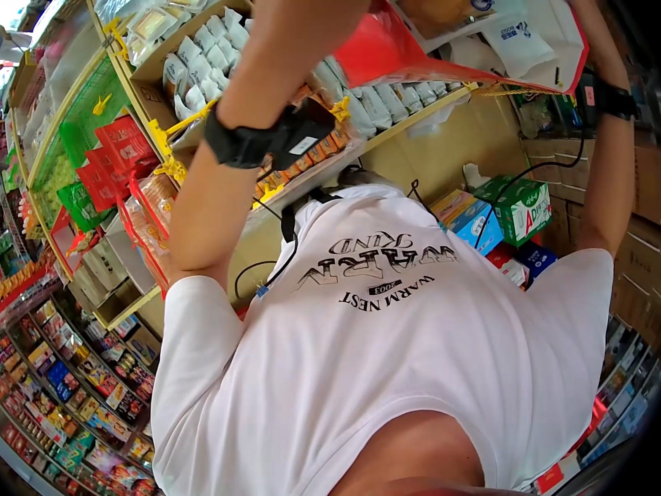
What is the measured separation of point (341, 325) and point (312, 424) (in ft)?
0.28

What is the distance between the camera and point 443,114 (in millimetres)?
685

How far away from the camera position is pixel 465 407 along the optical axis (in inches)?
5.24

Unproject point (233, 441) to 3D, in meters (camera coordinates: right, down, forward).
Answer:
(-0.066, 0.146, 0.138)

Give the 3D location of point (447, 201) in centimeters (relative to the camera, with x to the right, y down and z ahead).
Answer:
(67.5, -25.7, 133.1)

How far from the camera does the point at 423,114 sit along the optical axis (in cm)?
56.0

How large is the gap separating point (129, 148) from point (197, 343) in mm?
692

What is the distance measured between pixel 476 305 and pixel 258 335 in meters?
0.20

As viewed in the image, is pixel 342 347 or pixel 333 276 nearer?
pixel 342 347

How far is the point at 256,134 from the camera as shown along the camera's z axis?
0.506 ft

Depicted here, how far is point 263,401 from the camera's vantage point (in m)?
0.16

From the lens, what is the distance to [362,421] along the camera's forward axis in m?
0.14

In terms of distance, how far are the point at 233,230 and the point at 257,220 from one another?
1.123 feet

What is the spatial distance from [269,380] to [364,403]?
0.07 metres

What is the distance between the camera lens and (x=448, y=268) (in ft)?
0.81

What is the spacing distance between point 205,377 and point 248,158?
0.601 ft

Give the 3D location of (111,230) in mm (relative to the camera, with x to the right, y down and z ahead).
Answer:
(-746, -49, 630)

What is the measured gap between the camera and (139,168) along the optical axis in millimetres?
575

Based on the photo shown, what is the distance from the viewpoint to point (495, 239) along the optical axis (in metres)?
1.09
